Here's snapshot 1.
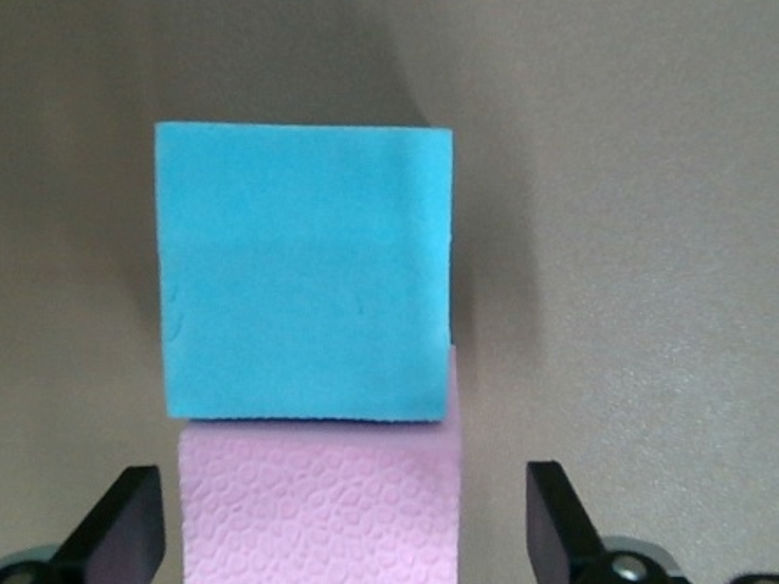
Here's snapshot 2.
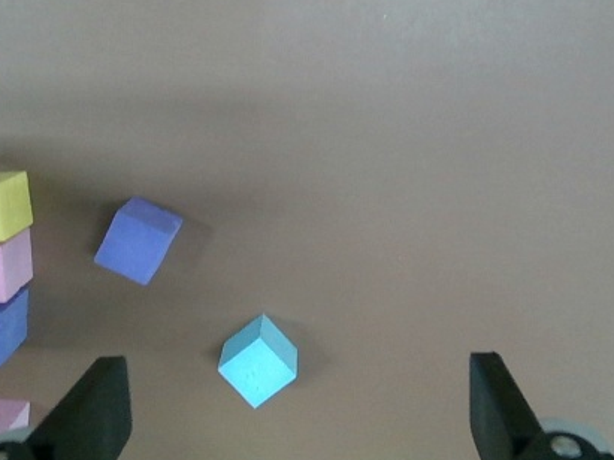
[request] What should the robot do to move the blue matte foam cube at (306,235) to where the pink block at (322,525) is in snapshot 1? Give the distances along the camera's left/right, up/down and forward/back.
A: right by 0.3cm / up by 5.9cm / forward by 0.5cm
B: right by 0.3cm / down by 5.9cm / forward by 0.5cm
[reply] B
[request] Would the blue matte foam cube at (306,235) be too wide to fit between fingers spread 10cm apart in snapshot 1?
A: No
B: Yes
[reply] A
